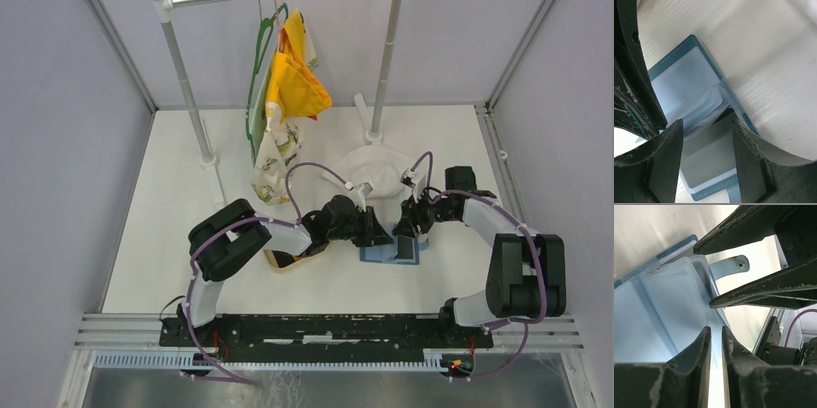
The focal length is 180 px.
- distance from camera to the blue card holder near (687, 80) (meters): 0.205
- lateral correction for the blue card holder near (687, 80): left
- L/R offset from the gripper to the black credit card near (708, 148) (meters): right by 0.001
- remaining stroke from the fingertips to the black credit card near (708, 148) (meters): 0.006
